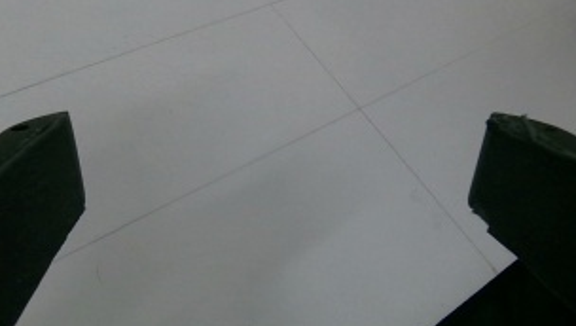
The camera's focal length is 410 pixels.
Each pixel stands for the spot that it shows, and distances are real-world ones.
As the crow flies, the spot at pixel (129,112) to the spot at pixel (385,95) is 14 cm.
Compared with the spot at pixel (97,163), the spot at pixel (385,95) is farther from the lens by 6 cm.
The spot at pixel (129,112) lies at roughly 21 cm from the camera.
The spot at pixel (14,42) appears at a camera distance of 21 cm.
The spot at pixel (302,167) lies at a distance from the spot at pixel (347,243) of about 4 cm.
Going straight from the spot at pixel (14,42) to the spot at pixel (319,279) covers 20 cm.
